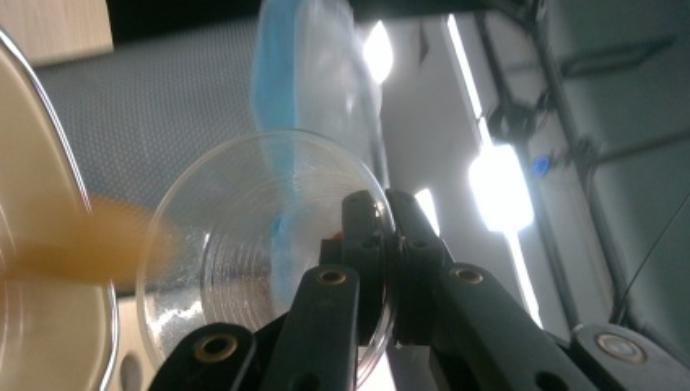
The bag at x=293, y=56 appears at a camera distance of 193 mm.
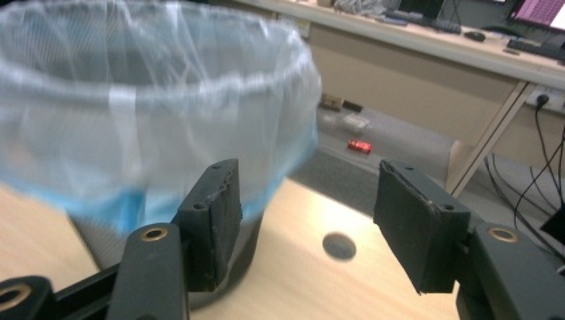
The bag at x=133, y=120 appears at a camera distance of 141 mm.
